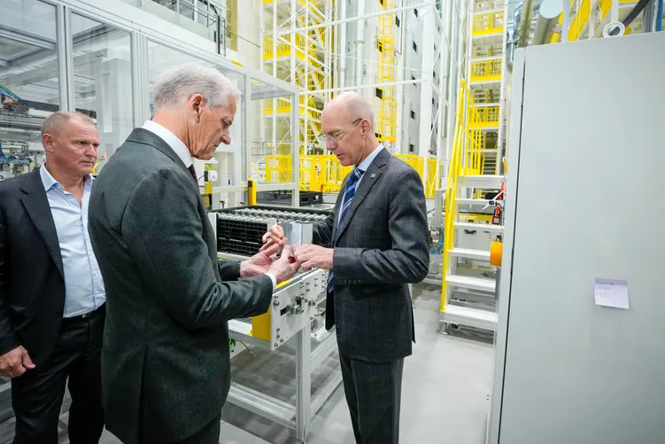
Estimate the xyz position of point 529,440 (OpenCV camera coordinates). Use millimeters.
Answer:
(789, 874, 1476)

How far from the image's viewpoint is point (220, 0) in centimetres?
685

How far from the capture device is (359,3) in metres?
7.89

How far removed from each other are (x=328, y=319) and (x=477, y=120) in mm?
6221

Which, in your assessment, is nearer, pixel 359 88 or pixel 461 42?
pixel 461 42

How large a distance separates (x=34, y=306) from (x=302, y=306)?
117 cm

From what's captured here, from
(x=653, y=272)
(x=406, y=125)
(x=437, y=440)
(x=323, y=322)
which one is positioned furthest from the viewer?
(x=406, y=125)

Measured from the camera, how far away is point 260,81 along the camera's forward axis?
389 centimetres

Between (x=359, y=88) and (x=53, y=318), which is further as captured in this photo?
(x=359, y=88)

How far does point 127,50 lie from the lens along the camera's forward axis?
2847 mm

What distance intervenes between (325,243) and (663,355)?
144 cm

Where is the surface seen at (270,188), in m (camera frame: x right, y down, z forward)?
(-0.66, -0.36, 3.90)

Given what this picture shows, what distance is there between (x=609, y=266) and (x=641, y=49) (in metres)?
0.73

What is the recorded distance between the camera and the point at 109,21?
2398 mm

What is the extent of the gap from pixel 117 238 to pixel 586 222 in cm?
151

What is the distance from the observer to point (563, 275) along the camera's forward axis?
4.49ft

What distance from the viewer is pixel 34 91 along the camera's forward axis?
399 centimetres

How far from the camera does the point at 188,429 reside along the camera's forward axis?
3.40 ft

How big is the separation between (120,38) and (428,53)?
4.36m

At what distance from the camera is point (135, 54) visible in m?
2.62

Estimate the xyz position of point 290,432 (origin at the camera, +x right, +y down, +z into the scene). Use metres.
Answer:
(-0.27, 1.36, 2.38)

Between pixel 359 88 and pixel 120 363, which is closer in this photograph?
pixel 120 363

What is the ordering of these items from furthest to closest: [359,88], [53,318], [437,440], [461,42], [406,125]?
1. [406,125]
2. [359,88]
3. [461,42]
4. [437,440]
5. [53,318]
